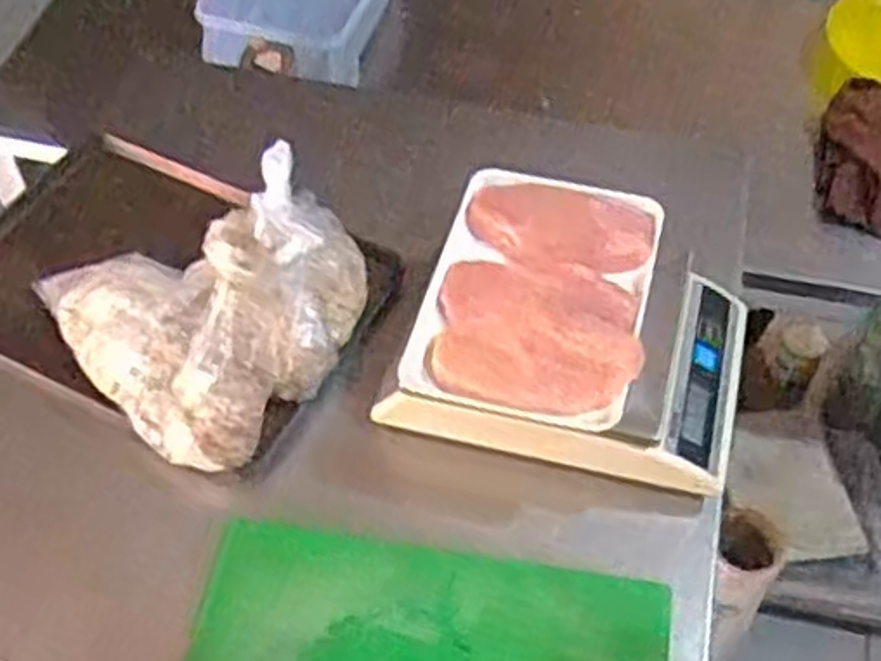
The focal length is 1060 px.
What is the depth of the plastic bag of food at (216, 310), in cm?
75.9
